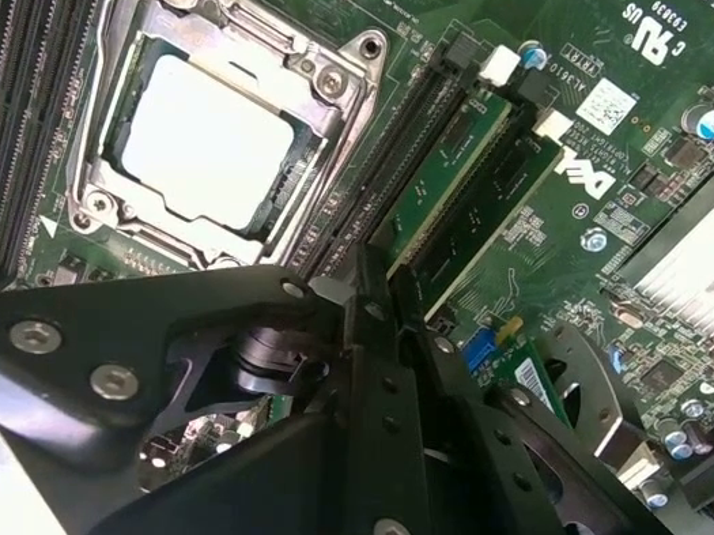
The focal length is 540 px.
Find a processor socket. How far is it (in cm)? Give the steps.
Position in the image: (210, 125)
Edges: (89, 92), (341, 165)
Apparent size = √((341 - 89)² + (165 - 92)²) = 262 px
Real size ≈ 7.7 cm
Depth = focal length × real size / apparent size = 540 × 7.7 / 262 = 15.9 cm
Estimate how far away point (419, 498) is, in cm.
7.3
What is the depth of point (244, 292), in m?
0.109
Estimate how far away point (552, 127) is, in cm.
13.9
